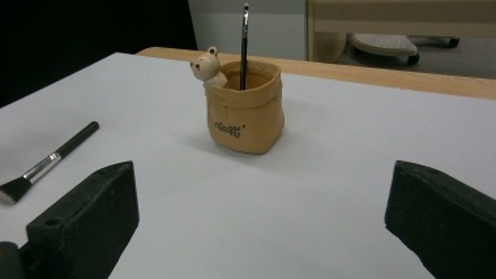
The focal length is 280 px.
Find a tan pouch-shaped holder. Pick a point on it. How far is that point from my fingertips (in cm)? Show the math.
Where the fingertips would meet: at (257, 171), depth ≈ 11.2 cm
Tan pouch-shaped holder: at (244, 112), depth ≈ 26.7 cm
Forward = object depth - fingertip depth = 26.7 - 11.2 = 15.5 cm
Right of the fingertips ≈ 0.0 cm
Down from the fingertips ≈ -4.6 cm
Distance = sqrt(forward^2 + right^2 + down^2) = sqrt(15.5^2 + 0.0^2 + (-4.6)^2) = 16.2 cm
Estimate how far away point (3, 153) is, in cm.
38.6
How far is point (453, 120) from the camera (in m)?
0.296
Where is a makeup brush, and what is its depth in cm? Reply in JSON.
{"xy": [12, 190], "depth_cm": 30.1}
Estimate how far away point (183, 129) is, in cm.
36.3
